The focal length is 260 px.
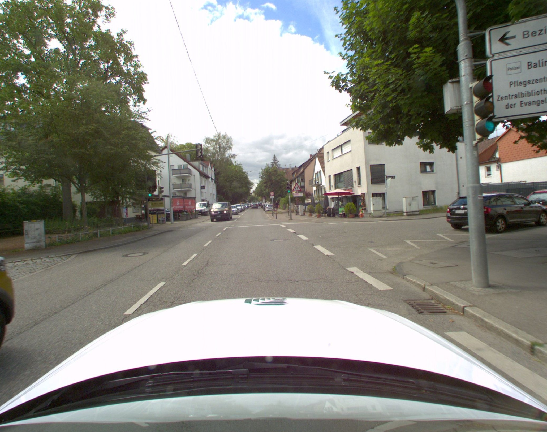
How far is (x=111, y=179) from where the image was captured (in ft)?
41.6

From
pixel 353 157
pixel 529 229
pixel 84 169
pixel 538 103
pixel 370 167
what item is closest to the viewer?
pixel 538 103

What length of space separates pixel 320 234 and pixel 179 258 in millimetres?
6527

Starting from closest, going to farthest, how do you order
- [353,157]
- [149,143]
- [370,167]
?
[149,143] → [370,167] → [353,157]

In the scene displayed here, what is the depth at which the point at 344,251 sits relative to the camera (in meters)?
8.08

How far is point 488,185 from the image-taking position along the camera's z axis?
3219cm

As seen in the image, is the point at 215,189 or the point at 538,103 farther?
the point at 215,189

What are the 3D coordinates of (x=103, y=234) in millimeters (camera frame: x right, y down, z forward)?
(-9014, 947, 13264)

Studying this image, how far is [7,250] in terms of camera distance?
2770 millimetres

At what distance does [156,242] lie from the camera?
456 inches

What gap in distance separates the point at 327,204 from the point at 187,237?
16.2m

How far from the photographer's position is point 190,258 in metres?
7.53

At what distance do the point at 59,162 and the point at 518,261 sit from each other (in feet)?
47.5

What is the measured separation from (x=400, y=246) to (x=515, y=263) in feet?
10.3

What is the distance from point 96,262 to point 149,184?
10.6 meters

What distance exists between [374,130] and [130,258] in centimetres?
826

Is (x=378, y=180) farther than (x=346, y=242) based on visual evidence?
Yes

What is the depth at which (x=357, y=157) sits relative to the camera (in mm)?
23032

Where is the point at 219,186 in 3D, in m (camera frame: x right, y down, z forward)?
(-15.48, -8.35, 72.47)

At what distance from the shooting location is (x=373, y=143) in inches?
314

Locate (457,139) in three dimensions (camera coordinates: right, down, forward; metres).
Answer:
(5.59, -2.33, 8.00)

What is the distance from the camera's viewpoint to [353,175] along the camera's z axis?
79.0 ft

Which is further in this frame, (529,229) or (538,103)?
(529,229)
